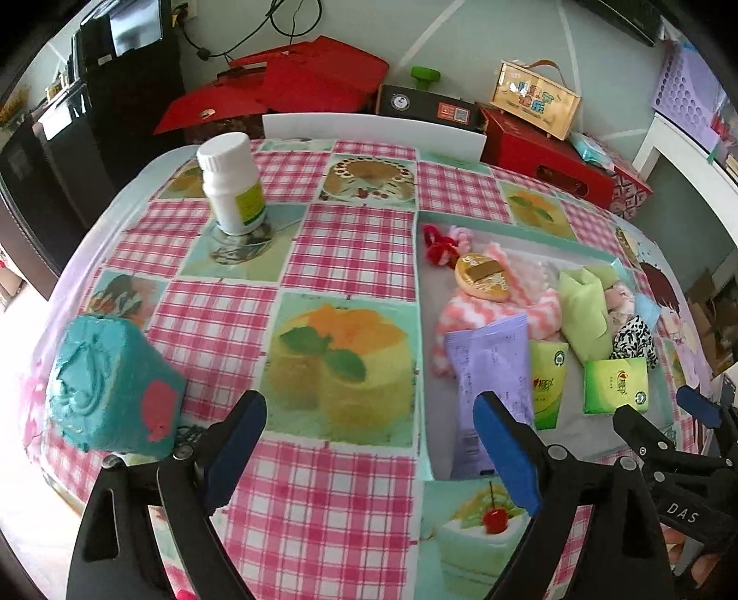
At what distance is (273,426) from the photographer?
18.0 cm

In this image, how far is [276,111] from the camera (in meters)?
0.40

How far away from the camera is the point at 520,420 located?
0.479ft

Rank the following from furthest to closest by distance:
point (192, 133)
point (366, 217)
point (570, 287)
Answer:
point (192, 133), point (366, 217), point (570, 287)

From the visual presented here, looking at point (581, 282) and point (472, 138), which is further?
point (472, 138)

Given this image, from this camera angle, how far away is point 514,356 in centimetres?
15.7

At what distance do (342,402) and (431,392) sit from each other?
0.06m

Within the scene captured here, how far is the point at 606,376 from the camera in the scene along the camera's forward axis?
0.17 metres

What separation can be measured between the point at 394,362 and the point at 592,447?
0.644 feet

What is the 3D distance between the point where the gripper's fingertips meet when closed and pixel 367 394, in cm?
6.8

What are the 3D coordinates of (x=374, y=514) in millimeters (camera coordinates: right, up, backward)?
(5, -127, -152)

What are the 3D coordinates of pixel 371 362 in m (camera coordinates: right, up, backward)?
(0.002, -0.033, -0.208)

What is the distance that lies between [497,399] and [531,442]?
0.03 metres

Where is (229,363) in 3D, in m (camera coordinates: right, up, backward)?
(-0.108, -0.036, -0.201)

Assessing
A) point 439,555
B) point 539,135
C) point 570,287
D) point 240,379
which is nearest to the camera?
point 439,555

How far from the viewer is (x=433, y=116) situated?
38.6cm

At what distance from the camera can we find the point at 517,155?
0.43 m

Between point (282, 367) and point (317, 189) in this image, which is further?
point (317, 189)

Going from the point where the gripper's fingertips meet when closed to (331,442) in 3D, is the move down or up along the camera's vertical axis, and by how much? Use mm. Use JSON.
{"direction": "down", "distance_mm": 50}

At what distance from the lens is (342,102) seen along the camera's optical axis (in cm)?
38.1

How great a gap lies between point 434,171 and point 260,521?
1.412 feet

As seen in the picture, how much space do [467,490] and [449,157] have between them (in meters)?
0.43

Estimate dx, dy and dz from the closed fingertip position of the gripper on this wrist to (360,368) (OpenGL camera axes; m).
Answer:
(-0.005, -0.002, -0.074)

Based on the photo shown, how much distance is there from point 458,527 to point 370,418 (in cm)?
10.2

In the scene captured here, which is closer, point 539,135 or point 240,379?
point 240,379

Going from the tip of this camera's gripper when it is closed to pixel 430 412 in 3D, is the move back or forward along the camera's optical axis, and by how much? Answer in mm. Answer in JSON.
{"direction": "forward", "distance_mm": 55}

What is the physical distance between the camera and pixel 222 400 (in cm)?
18.6
